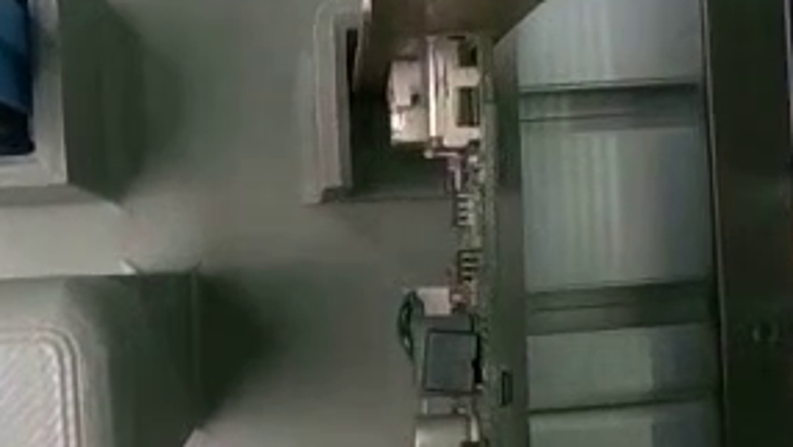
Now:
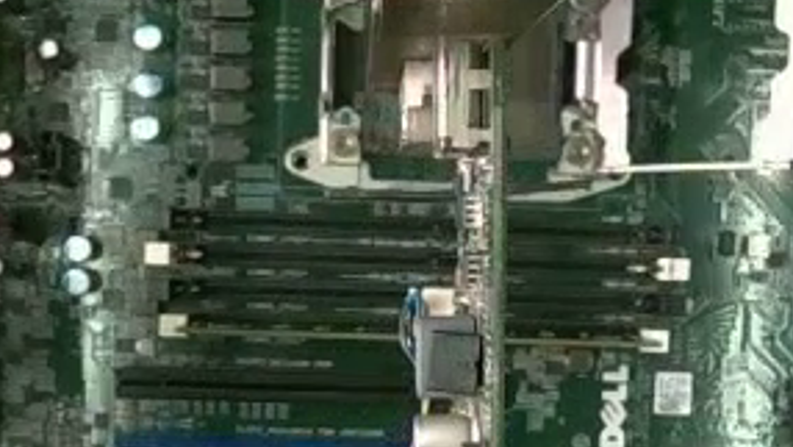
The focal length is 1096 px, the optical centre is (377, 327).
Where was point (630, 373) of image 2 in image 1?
out of view
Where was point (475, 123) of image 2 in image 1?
moved
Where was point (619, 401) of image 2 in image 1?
out of view
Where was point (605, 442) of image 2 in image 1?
out of view
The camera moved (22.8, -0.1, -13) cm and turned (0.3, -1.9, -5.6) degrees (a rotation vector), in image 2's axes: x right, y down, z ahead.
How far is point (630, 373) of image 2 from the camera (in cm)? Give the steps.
Same point in image 1: out of view, so can't triangulate
Depth by eye ≈ 33.1 cm
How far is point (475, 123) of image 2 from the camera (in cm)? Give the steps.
Same point in image 1: it moved, so can't triangulate
Depth by eye ≈ 14.3 cm
